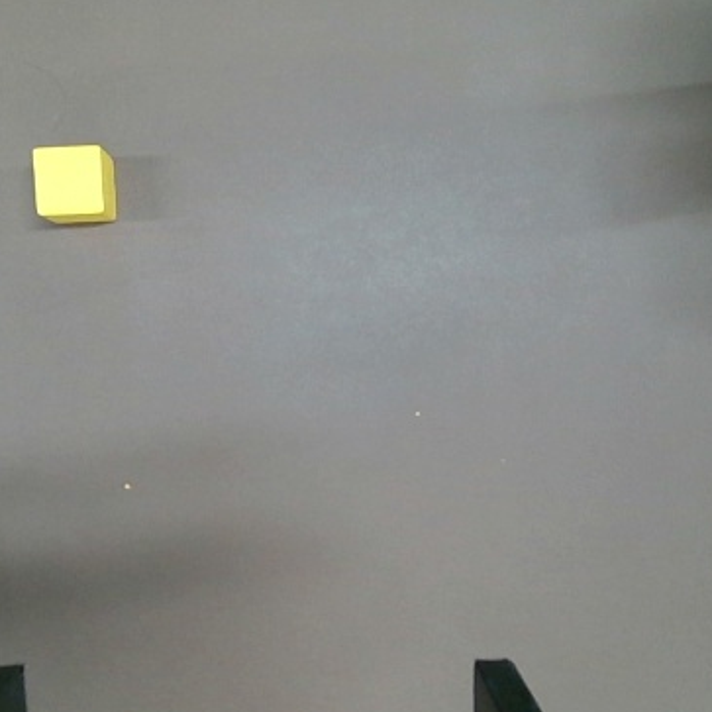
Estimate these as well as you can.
To pick up the yellow block, how wide is it across? Reply in plain English. It's about 0.056 meters across.
